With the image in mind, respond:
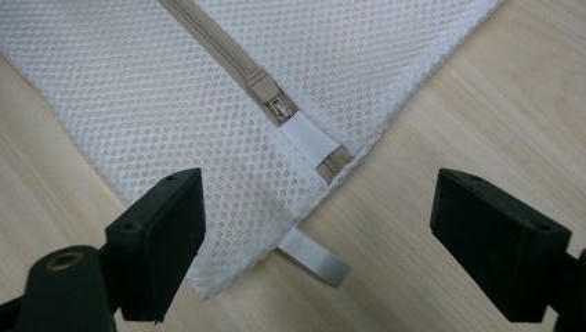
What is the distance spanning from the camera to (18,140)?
0.476 ft

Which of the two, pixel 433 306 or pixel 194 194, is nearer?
pixel 194 194

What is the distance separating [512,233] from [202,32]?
0.15m

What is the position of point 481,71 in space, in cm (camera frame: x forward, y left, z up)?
(14.1, -8.9, 4.5)

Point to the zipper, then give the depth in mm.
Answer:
(221, 47), 149 mm

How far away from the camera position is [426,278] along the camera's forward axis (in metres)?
0.12

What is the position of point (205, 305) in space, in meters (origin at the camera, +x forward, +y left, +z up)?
(0.127, 0.037, -0.059)

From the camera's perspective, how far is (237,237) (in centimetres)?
12.9

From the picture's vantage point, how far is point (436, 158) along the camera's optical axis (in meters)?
0.13

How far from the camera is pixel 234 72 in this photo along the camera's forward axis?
0.478 ft

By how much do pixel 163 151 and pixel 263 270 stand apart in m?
0.07

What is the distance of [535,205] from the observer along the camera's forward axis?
129 mm

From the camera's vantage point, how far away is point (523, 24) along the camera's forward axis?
145 mm

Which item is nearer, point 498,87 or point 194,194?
point 194,194

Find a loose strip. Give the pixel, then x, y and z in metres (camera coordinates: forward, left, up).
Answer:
[314, 256], at (0.129, -0.009, -0.039)

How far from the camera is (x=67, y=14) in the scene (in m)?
0.16

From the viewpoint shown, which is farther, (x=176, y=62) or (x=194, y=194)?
(x=176, y=62)
